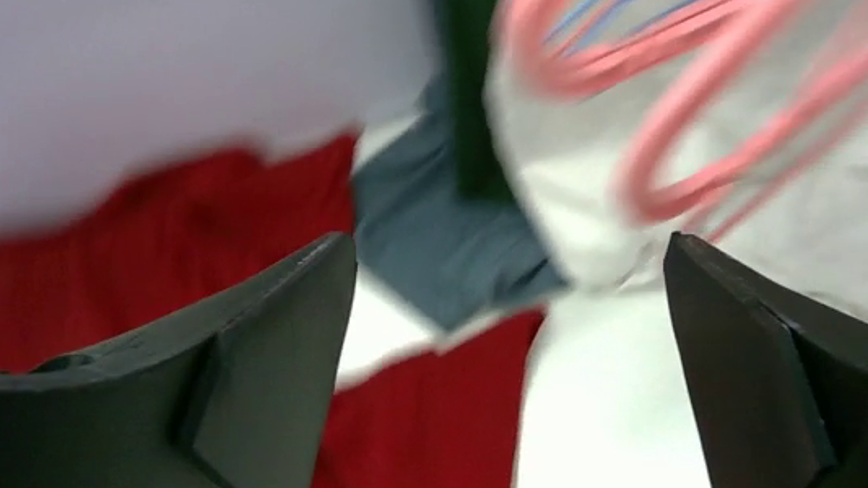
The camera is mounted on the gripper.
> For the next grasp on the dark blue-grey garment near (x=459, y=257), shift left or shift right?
left
